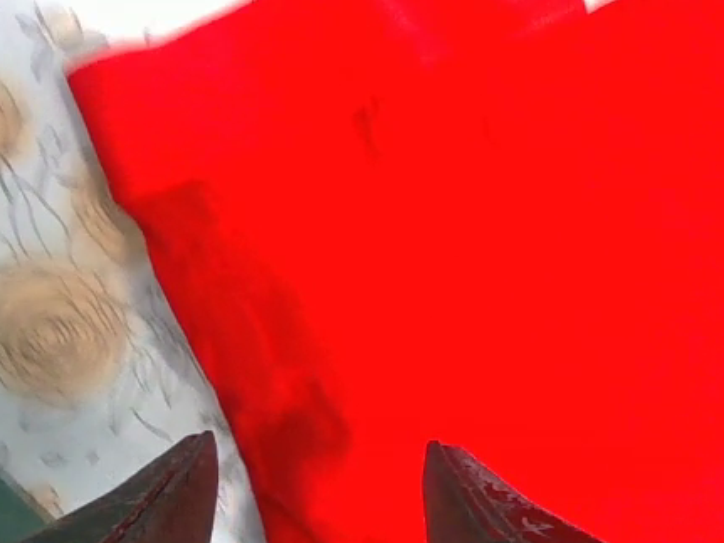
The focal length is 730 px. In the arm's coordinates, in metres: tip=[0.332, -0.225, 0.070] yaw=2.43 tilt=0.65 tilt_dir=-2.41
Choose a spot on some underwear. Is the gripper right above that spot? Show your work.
Underwear: at (654, 264)
Spot straight below the gripper: (302, 397)
Offset right in the picture ≈ 0.095 m
Offset up in the picture ≈ 0.037 m
Picture right, in the arm's axes = (cos(yaw), sin(yaw)) = (cos(2.43), sin(2.43)) = (-0.757, 0.653)
Picture up, in the arm's axes = (-sin(yaw), cos(yaw)) = (-0.653, -0.757)
Move = offset right × picture right + offset up × picture up = 0.095 × (-0.757, 0.653) + 0.037 × (-0.653, -0.757) = (-0.096, 0.034) m
Goal = tip + move = (0.332, -0.225) + (-0.096, 0.034) = (0.236, -0.191) m
Distance to move = √((-0.096)² + 0.034²) = 0.102 m
Lined up (within 0.02 m)? 0.102 ≥ 0.02, so no
